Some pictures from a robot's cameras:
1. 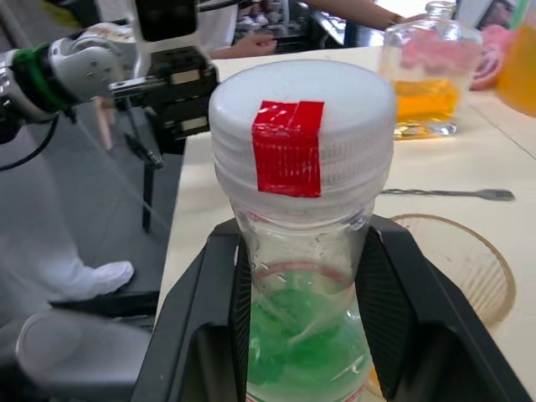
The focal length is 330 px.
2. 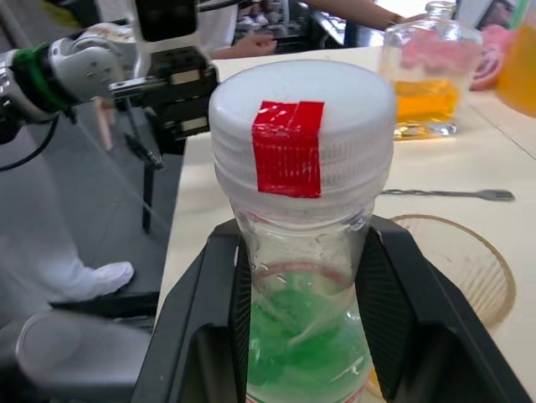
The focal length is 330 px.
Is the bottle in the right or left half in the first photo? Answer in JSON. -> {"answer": "right"}
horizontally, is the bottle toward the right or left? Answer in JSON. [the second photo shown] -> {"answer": "right"}
